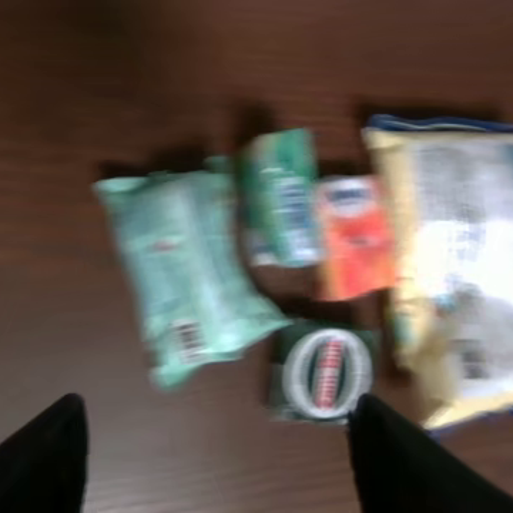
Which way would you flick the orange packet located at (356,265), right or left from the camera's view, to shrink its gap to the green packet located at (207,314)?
left

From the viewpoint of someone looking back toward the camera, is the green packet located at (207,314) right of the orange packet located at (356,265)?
yes

